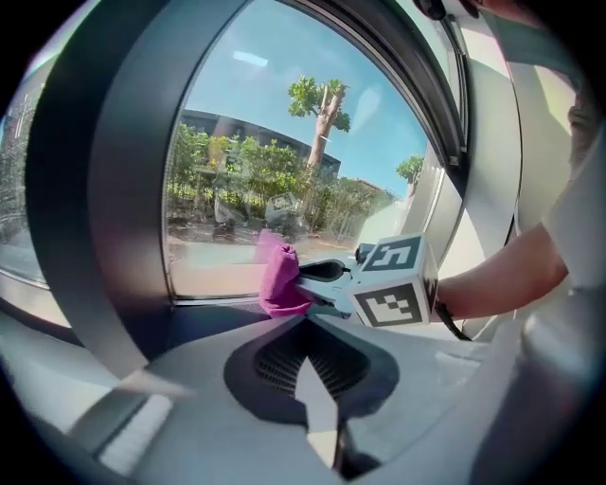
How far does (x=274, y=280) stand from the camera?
193 millimetres

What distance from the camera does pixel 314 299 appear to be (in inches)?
7.27

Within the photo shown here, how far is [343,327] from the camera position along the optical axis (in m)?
0.083

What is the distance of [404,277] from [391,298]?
2.4 cm

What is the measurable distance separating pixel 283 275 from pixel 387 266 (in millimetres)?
134

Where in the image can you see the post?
(62, 189)

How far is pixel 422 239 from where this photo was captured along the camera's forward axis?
11.0cm

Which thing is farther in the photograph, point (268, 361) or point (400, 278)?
point (400, 278)

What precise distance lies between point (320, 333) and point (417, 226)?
0.759 meters

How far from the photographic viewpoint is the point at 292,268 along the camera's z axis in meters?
0.200

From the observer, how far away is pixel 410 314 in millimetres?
98

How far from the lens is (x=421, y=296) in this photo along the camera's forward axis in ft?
0.282

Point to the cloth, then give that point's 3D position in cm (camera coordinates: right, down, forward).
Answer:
[276,281], at (-3.8, 5.4, 19.4)

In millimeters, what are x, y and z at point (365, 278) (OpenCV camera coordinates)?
(51, 30, 114)

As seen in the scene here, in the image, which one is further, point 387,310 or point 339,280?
point 339,280

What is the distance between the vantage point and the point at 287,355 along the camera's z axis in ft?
0.258

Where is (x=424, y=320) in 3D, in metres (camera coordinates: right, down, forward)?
(0.104, 0.067, 0.093)

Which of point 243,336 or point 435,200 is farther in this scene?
point 435,200
